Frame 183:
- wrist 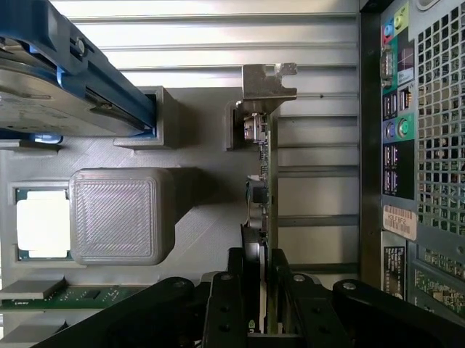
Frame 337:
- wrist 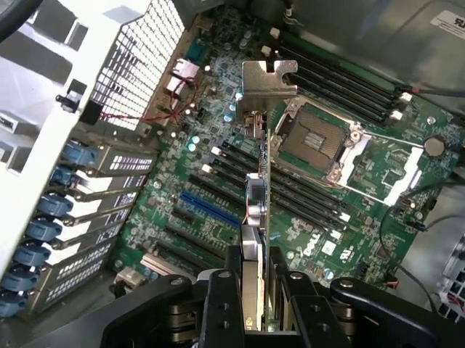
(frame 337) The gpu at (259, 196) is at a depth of 6 inches.
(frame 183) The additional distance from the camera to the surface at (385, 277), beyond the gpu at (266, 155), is 3 inches.
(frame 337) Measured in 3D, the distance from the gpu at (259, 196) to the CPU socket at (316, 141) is 7 inches.
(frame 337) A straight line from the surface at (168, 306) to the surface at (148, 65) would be 8 inches long.
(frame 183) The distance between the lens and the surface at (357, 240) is 9 inches.
